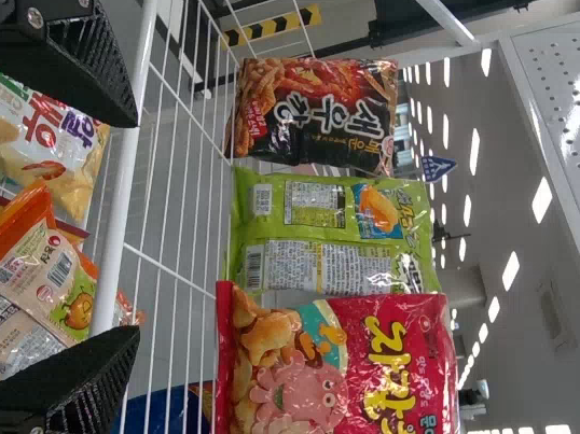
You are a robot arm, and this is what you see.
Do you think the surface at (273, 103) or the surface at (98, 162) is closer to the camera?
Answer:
The surface at (273, 103)
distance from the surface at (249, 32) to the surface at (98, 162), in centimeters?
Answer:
292.2cm
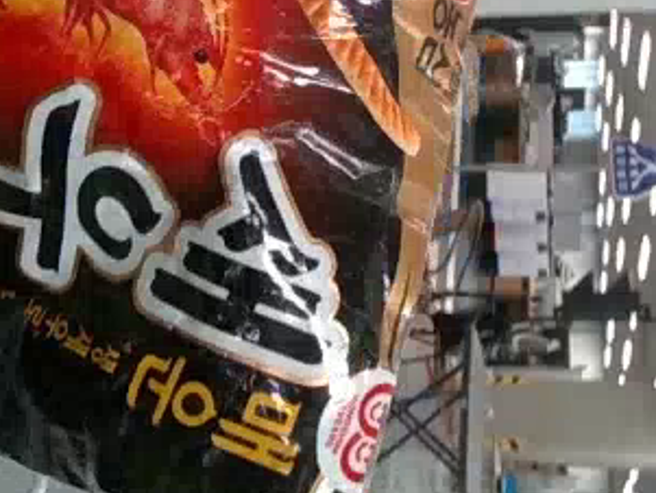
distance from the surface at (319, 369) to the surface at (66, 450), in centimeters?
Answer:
5.1cm
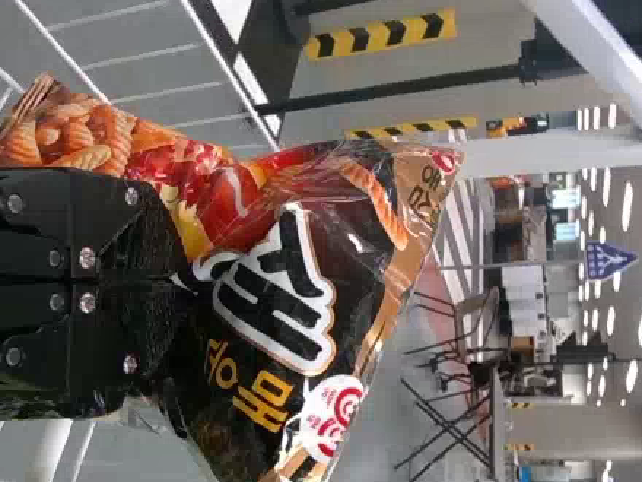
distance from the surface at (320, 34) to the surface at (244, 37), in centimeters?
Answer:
75.5cm
